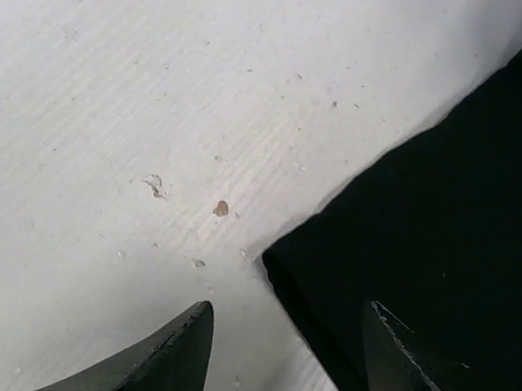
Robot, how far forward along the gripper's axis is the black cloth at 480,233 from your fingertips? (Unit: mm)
59 millimetres
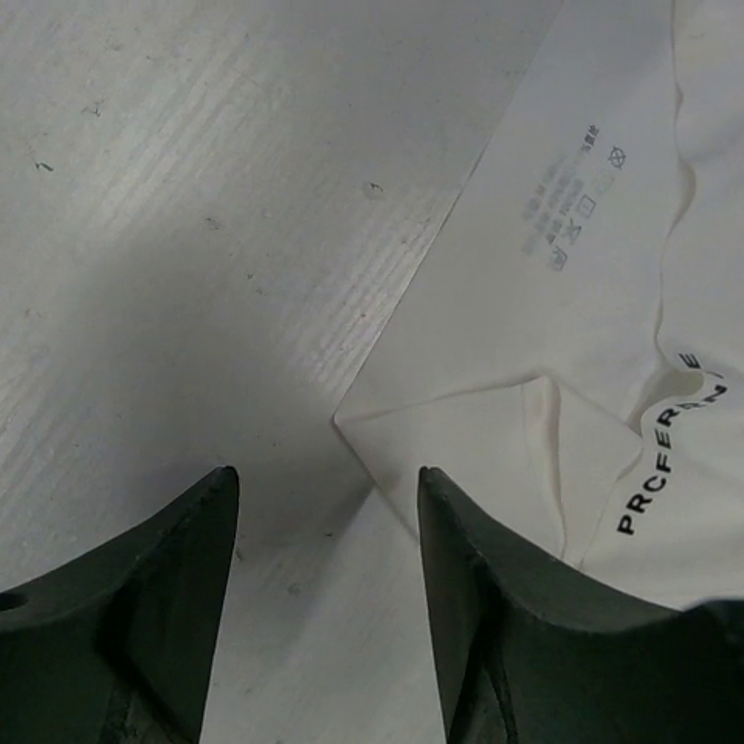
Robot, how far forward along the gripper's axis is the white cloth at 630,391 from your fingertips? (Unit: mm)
39 millimetres
